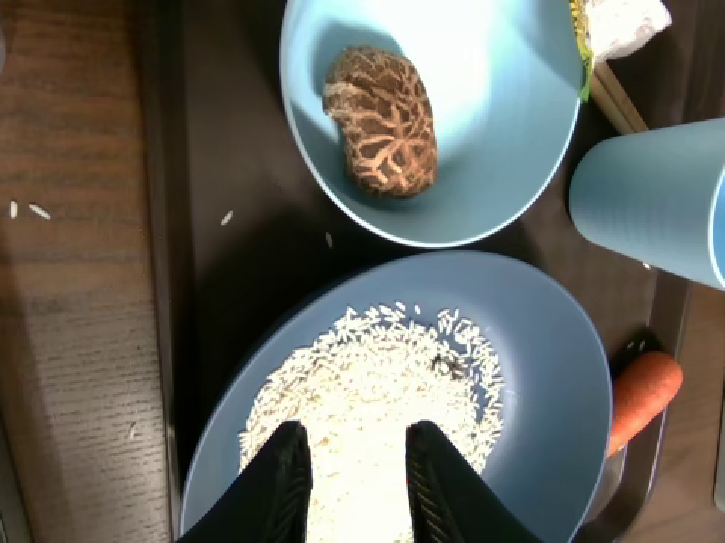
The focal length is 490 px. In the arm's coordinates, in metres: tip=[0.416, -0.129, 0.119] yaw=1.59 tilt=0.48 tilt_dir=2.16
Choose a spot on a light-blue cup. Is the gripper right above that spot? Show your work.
Light-blue cup: pixel (698, 195)
Spot straight below the gripper: (239, 296)
Gap right in the picture ~ 0.159 m
Gap up in the picture ~ 0.045 m
Picture right, in the arm's axes = (cos(yaw), sin(yaw)) = (cos(1.59), sin(1.59)) = (-0.019, 1.000)
Picture up, in the arm's axes = (-sin(yaw), cos(yaw)) = (-1.000, -0.019)
Move = gap right * picture right + gap up * picture up = 0.159 * (-0.019, 1.000) + 0.045 * (-1.000, -0.019) = (-0.048, 0.158) m
Target = tip + move = (0.416, -0.129) + (-0.048, 0.158) = (0.368, 0.029) m
Distance to move = sqrt((-0.048)**2 + 0.158**2) = 0.165 m
Lined up (within 0.02 m)? 0.165 >= 0.02, so no
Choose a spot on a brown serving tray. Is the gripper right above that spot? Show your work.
Brown serving tray: pixel (242, 270)
Spot straight below the gripper: (239, 296)
Gap right in the picture ~ 0.001 m
Gap up in the picture ~ 0.011 m
Picture right, in the arm's axes = (cos(yaw), sin(yaw)) = (cos(1.59), sin(1.59)) = (-0.019, 1.000)
Picture up, in the arm's axes = (-sin(yaw), cos(yaw)) = (-1.000, -0.019)
Move = gap right * picture right + gap up * picture up = 0.001 * (-0.019, 1.000) + 0.011 * (-1.000, -0.019) = (-0.011, 0.001) m
Target = tip + move = (0.416, -0.129) + (-0.011, 0.001) = (0.405, -0.128) m
Distance to move = sqrt((-0.011)**2 + 0.001**2) = 0.011 m
Lined up (within 0.02 m)? 0.011 < 0.02, so yes
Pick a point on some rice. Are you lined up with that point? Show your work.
Rice: pixel (390, 371)
Spot straight below the gripper: (239, 296)
Gap right in the picture ~ 0.069 m
Gap up in the picture ~ -0.043 m
Picture right, in the arm's axes = (cos(yaw), sin(yaw)) = (cos(1.59), sin(1.59)) = (-0.019, 1.000)
Picture up, in the arm's axes = (-sin(yaw), cos(yaw)) = (-1.000, -0.019)
Move = gap right * picture right + gap up * picture up = 0.069 * (-0.019, 1.000) + (-0.043) * (-1.000, -0.019) = (0.042, 0.070) m
Target = tip + move = (0.416, -0.129) + (0.042, 0.070) = (0.458, -0.059) m
Distance to move = sqrt(0.042**2 + 0.070**2) = 0.082 m
Lined up (within 0.02 m)? 0.082 >= 0.02, so no
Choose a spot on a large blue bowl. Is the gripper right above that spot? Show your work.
Large blue bowl: pixel (544, 465)
Spot straight below the gripper: (239, 296)
Gap right in the picture ~ 0.152 m
Gap up in the picture ~ -0.102 m
Picture right, in the arm's axes = (cos(yaw), sin(yaw)) = (cos(1.59), sin(1.59)) = (-0.019, 1.000)
Picture up, in the arm's axes = (-sin(yaw), cos(yaw)) = (-1.000, -0.019)
Move = gap right * picture right + gap up * picture up = 0.152 * (-0.019, 1.000) + (-0.102) * (-1.000, -0.019) = (0.099, 0.154) m
Target = tip + move = (0.416, -0.129) + (0.099, 0.154) = (0.515, 0.025) m
Distance to move = sqrt(0.099**2 + 0.154**2) = 0.183 m
Lined up (within 0.02 m)? 0.183 >= 0.02, so no
